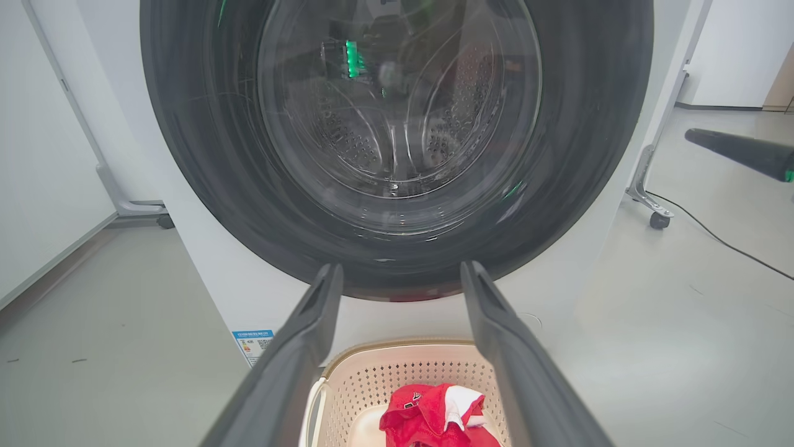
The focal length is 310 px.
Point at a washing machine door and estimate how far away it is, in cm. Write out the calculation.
Position in the image: (205, 187)
Edges: (169, 150), (623, 150)
Size in the image = 623 - 169 = 454 px
Real size ~ 44.8 cm
Distance from the camera = focal length * real size / size in the image = 310 * 44.8 / 454 = 30.6 cm
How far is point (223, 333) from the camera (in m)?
0.614
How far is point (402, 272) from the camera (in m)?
0.381
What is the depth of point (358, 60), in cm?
32.9
